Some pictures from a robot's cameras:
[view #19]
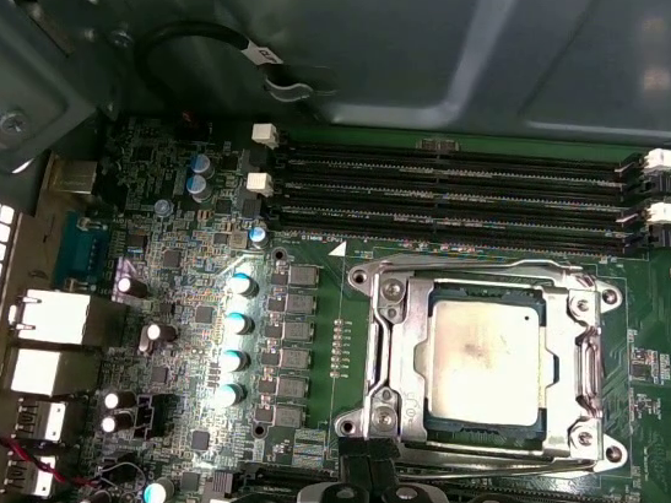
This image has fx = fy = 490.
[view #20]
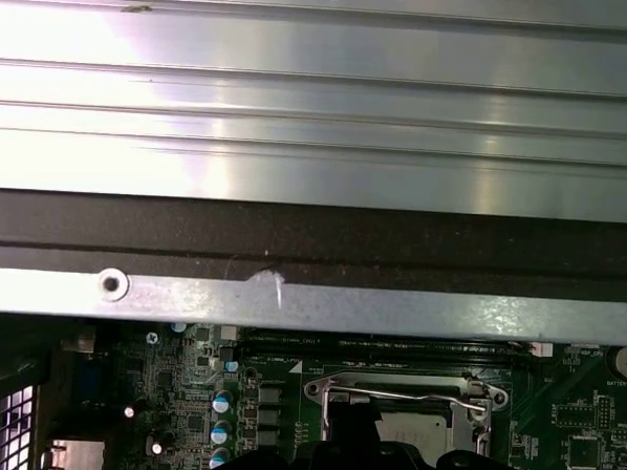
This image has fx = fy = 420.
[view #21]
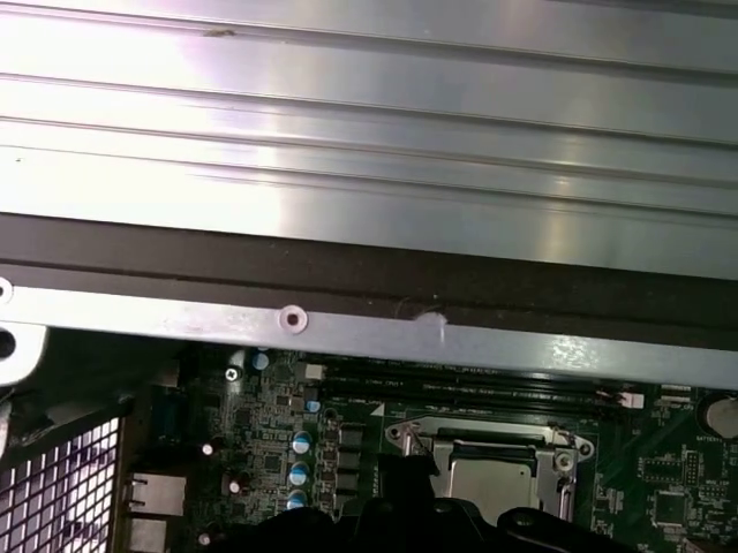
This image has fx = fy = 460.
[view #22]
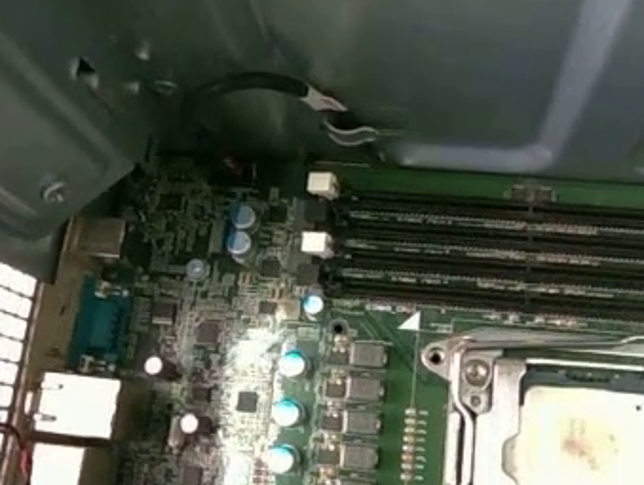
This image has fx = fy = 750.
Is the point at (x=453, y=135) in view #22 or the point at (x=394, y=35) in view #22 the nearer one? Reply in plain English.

When the point at (x=453, y=135) in view #22 and the point at (x=394, y=35) in view #22 are compared by distance to the camera, the closer is the point at (x=394, y=35) in view #22.

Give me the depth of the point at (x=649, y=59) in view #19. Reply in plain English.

Looking through the camera, the point at (x=649, y=59) in view #19 is about 148 millimetres away.

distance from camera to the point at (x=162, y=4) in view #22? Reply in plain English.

From the lens, the point at (x=162, y=4) in view #22 is about 182 millimetres away.

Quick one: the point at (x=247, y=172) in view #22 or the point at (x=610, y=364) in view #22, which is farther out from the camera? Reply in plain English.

Given the point at (x=610, y=364) in view #22 and the point at (x=247, y=172) in view #22, the farther one from the lens is the point at (x=247, y=172) in view #22.

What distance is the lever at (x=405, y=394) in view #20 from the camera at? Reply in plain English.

The range from the camera to the lever at (x=405, y=394) in view #20 is 203 millimetres.

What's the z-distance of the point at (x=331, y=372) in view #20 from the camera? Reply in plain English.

The point at (x=331, y=372) in view #20 lies at roughly 207 millimetres from the camera.

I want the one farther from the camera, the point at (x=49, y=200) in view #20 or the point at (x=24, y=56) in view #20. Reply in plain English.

Of the point at (x=49, y=200) in view #20 and the point at (x=24, y=56) in view #20, the camera is farther from the point at (x=24, y=56) in view #20.

